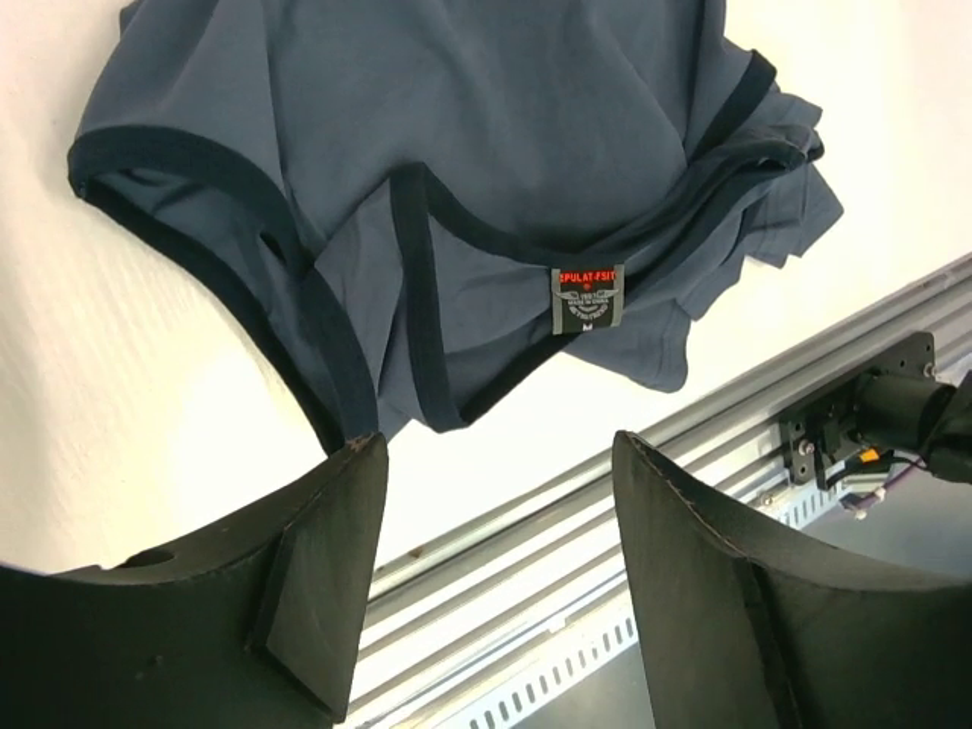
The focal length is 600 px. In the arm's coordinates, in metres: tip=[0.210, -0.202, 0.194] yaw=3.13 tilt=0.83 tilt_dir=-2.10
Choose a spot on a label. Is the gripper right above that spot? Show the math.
Label: at (588, 295)
Going straight down, the gripper lands at: (365, 366)
Gap right in the image: about 0.133 m
Gap up in the image: about 0.025 m
Image right, in the arm's axes = (cos(yaw), sin(yaw)) = (cos(3.13), sin(3.13)) = (-1.000, 0.012)
Image up, in the arm's axes = (-sin(yaw), cos(yaw)) = (-0.012, -1.000)
Move = gap right * image right + gap up * image up = 0.133 * (-1.000, 0.012) + 0.025 * (-0.012, -1.000) = (-0.133, -0.023) m
New position = tip + move = (0.210, -0.202) + (-0.133, -0.023) = (0.077, -0.225) m
Length of the move = sqrt((-0.133)^2 + (-0.023)^2) = 0.135 m
Lined up (within 0.02 m)? 0.135 >= 0.02, so no
